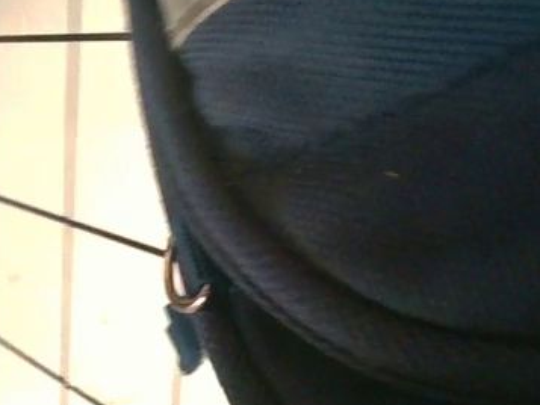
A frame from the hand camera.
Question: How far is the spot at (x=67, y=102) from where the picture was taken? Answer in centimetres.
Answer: 33

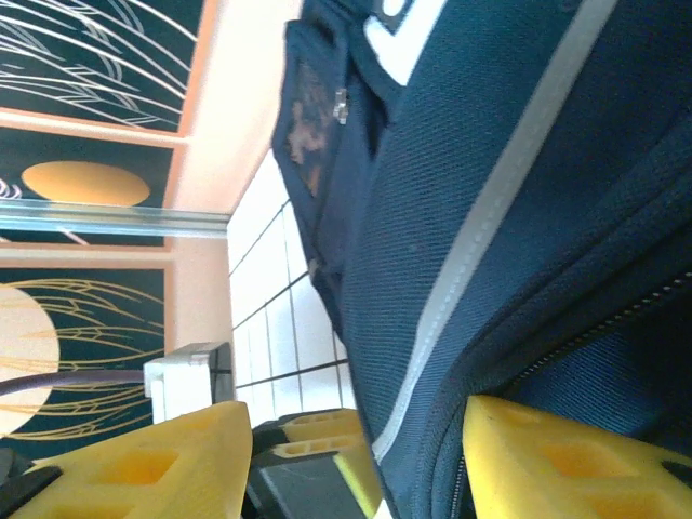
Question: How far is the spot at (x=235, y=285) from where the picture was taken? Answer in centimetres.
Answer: 75

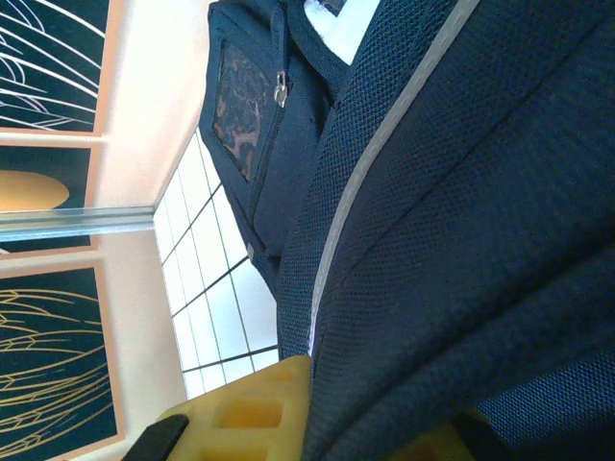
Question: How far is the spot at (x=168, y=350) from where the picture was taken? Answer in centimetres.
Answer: 73

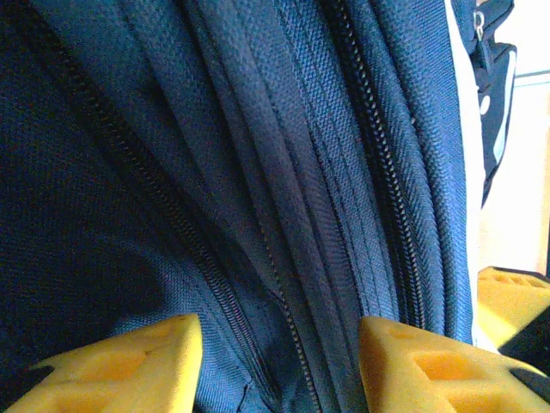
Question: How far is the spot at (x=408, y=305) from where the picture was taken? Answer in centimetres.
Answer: 11

